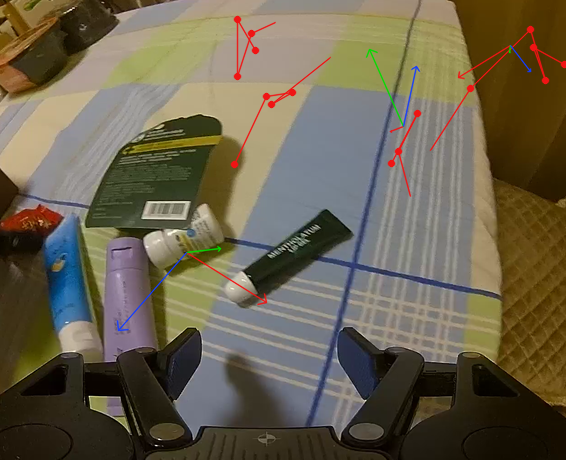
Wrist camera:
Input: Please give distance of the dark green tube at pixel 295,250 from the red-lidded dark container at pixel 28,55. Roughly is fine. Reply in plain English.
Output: Straight-line distance, the dark green tube at pixel 295,250 to the red-lidded dark container at pixel 28,55: 21 in.
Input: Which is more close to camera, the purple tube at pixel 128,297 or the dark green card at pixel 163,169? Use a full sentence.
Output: Between the dark green card at pixel 163,169 and the purple tube at pixel 128,297, the nearer to the camera turns out to be the purple tube.
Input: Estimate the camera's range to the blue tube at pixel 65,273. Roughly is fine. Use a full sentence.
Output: Along the camera's viewing axis, the blue tube at pixel 65,273 is 8 in out.
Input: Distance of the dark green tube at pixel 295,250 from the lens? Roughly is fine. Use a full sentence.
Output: As far as I can tell, the dark green tube at pixel 295,250 is 8 in from the camera.
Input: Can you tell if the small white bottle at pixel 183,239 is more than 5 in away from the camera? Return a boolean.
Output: true
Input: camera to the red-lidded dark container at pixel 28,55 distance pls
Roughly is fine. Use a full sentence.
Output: The estimated depth of the red-lidded dark container at pixel 28,55 from the camera is 15 in.
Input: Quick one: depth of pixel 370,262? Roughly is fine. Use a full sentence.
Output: The distance from the camera to pixel 370,262 is 8 in.
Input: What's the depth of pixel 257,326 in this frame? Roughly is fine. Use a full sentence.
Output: The depth of pixel 257,326 is 8 in.
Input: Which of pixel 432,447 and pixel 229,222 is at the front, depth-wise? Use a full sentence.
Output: Weighing pixel 432,447 against pixel 229,222 for camera distance, the nearer is pixel 432,447.
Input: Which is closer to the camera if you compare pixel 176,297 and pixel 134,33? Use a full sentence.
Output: Comparing how far pixel 176,297 and pixel 134,33 are from the camera, the nearer is pixel 176,297.
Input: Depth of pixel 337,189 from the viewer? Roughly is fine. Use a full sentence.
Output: In this image, the depth of pixel 337,189 is roughly 9 in.
